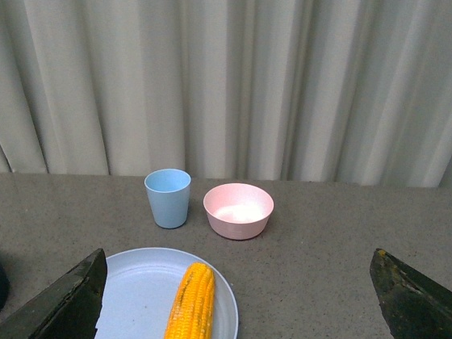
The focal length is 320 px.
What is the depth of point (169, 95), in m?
0.634
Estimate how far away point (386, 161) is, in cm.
68.4
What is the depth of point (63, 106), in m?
0.637
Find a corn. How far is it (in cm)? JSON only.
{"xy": [188, 318], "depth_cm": 34.3}
